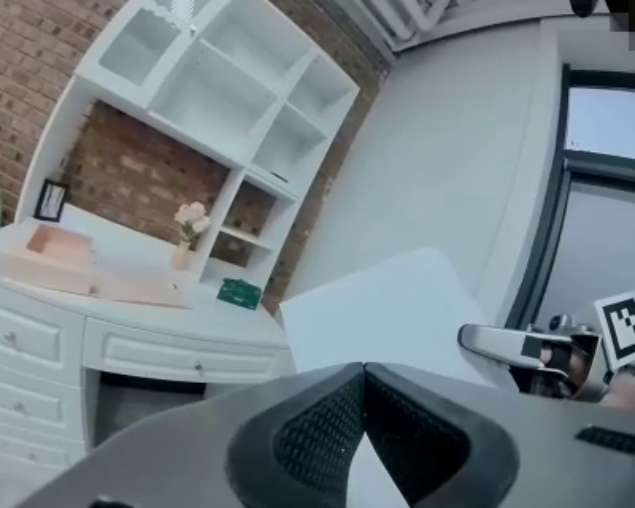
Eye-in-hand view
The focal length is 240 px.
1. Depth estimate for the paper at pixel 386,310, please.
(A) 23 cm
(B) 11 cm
(A)
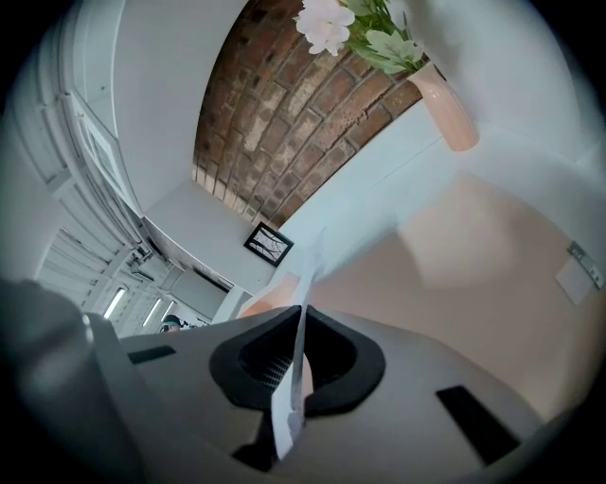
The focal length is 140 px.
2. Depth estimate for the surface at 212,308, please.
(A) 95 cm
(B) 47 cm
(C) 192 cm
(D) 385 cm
(C)
